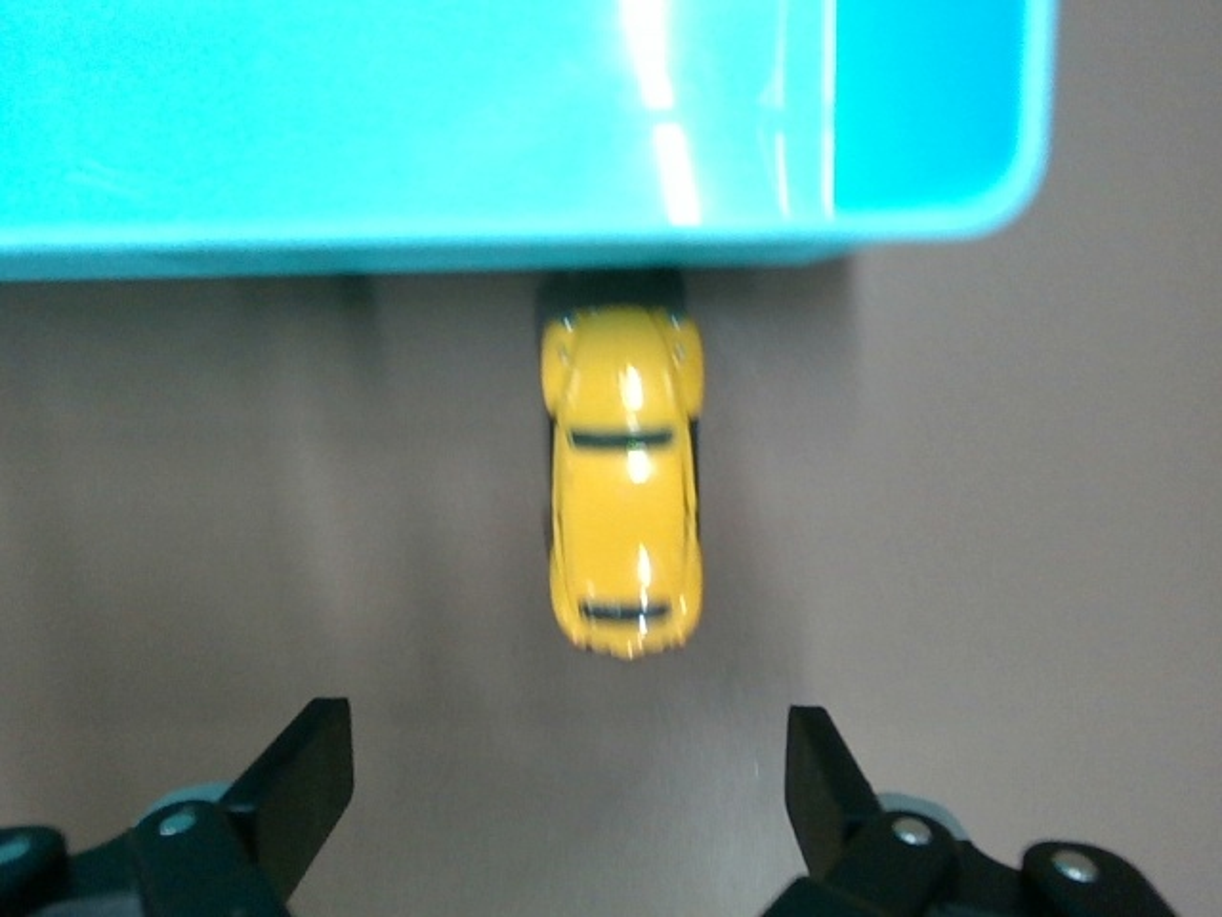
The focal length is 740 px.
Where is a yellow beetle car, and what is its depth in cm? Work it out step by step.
Position in the image: (625, 484)
Edges: (622, 304), (622, 658)
Size in pixels = 658 - 304 = 354 px
Physical size ~ 10.6 cm
Distance = focal length * physical size / size in pixels = 740 * 10.6 / 354 = 22.2 cm
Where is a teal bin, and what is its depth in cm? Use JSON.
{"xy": [480, 237], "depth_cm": 14.1}
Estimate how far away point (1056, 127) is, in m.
0.228
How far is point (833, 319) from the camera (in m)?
0.235
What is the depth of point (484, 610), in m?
0.249
